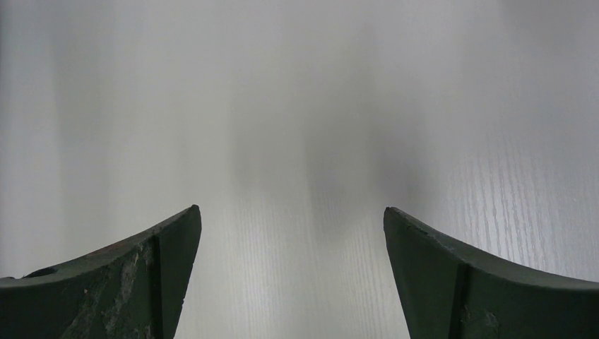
camera-nearest of pixel (147,134) and pixel (8,177): pixel (147,134)
d(pixel (373,171), pixel (147,134)): 23.3 centimetres
pixel (191,54) depth (from camera): 29.7 centimetres
pixel (191,54) ↔ pixel (66,159) distance: 21.3 centimetres
pixel (373,171) depth estimate: 22.9 centimetres
camera range to pixel (526,222): 19.2 centimetres
pixel (8,177) ↔ pixel (337,214) distance: 45.5 centimetres
